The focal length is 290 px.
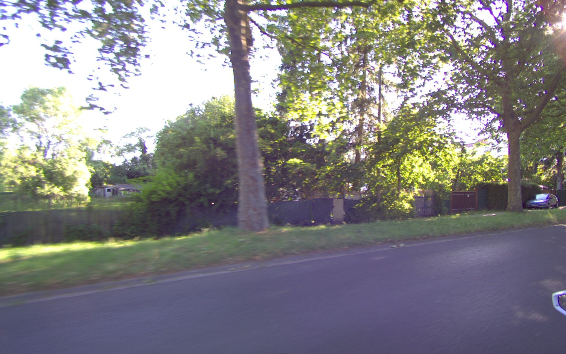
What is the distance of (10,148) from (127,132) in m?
21.9

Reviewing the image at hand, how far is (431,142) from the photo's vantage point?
15.5m

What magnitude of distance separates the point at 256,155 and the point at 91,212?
790 centimetres

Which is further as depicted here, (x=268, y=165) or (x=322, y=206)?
(x=322, y=206)

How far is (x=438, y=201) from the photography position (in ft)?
72.7

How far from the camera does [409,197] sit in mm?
19562

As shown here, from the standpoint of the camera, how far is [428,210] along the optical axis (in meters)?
21.8

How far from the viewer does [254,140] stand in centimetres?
728

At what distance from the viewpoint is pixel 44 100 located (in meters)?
32.8

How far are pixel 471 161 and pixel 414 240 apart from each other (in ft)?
80.7

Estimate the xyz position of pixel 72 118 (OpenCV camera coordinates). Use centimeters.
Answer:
(-2545, -694, 3482)

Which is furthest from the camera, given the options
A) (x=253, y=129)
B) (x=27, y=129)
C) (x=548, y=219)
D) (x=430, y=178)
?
(x=27, y=129)

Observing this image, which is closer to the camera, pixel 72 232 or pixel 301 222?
pixel 72 232

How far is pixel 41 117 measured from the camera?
106ft

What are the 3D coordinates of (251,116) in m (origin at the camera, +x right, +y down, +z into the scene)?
(-0.83, -1.49, 7.19)

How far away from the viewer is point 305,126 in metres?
20.0

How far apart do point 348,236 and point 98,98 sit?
7.24 meters

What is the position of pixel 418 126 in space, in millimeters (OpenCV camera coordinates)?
(7098, -2680, 15474)

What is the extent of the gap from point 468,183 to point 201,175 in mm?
23782

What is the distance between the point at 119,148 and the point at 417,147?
48774 millimetres

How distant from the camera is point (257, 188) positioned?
291 inches

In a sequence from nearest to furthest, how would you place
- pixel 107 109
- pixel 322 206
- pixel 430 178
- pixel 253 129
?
pixel 253 129, pixel 107 109, pixel 322 206, pixel 430 178

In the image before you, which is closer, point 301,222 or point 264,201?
point 264,201
